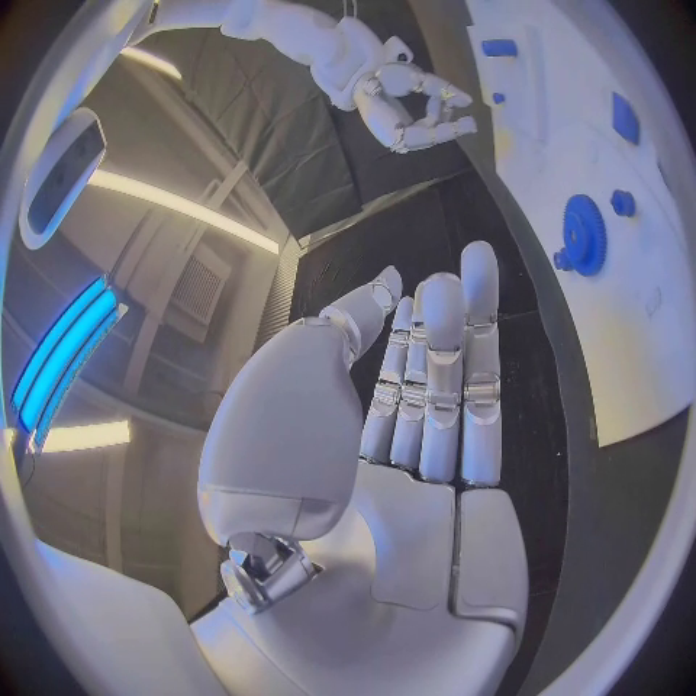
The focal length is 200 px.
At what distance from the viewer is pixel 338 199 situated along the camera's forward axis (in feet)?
3.69

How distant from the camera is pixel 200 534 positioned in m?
0.90

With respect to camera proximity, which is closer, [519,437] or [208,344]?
[519,437]

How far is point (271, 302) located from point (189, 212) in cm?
88.2

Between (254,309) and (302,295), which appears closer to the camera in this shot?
(302,295)

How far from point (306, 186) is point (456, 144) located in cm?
90.5

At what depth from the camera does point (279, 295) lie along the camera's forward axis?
4.592 feet

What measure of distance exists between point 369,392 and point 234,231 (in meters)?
1.46

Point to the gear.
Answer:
(585, 234)

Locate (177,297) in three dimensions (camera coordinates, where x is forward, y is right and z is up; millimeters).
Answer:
(1227, -1422, 339)

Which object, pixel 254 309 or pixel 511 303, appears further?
pixel 254 309

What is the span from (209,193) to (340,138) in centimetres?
131.5

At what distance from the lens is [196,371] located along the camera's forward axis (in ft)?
4.31

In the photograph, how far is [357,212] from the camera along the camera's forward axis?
1.20 m

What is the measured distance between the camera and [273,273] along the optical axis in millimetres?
1612

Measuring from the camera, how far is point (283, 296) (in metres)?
1.36

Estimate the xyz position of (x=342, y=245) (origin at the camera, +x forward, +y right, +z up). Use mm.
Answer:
(1189, -53, 528)

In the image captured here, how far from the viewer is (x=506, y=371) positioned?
574mm
